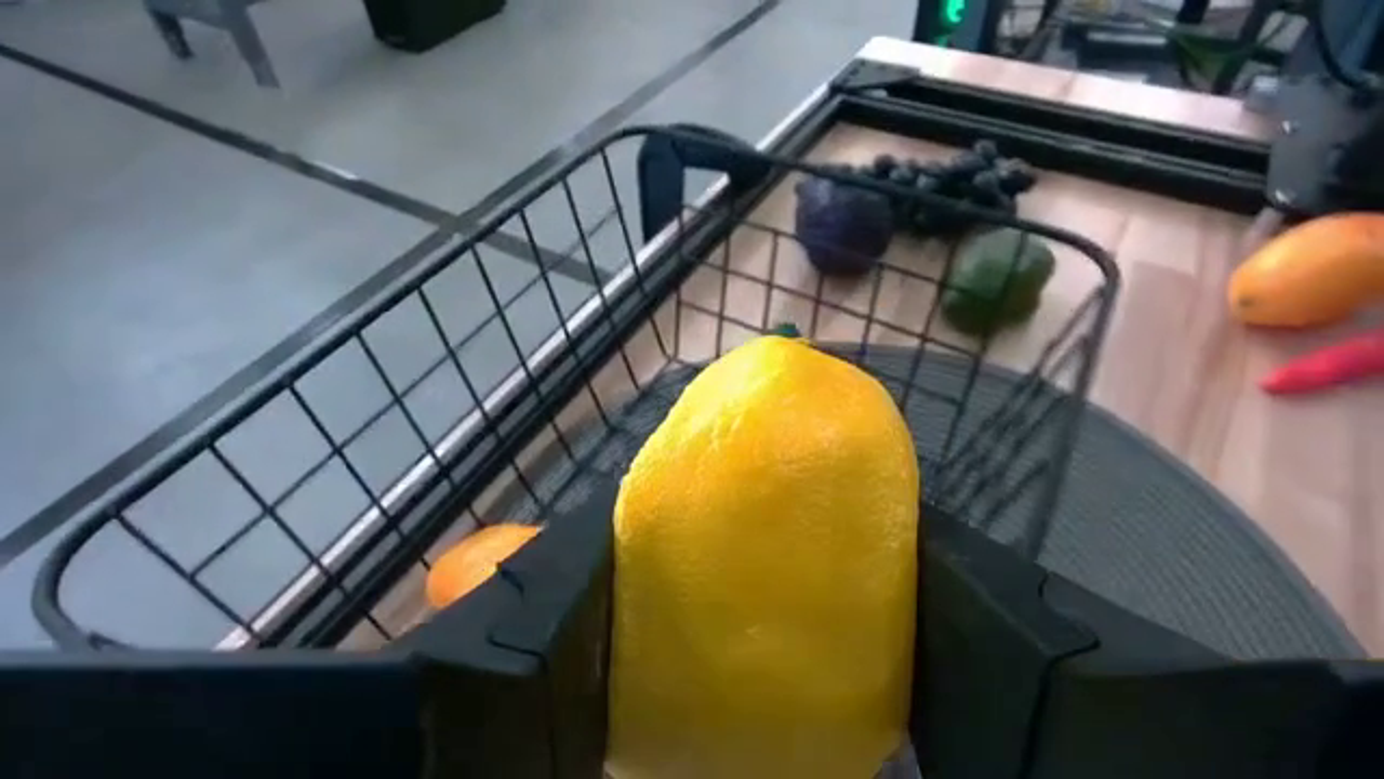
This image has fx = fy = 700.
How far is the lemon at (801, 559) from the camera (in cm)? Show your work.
Actual span ≈ 3.6 cm
Opposite edges: (616, 554), (916, 563)
Span in the image = √((916 - 616)² + (563 - 554)²) = 300 px
Depth = focal length · actual span / span in the image = 700 · 3.6 / 300 = 8.4 cm
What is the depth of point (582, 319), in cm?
38.9
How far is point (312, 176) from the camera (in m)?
2.15
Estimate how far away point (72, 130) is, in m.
2.39
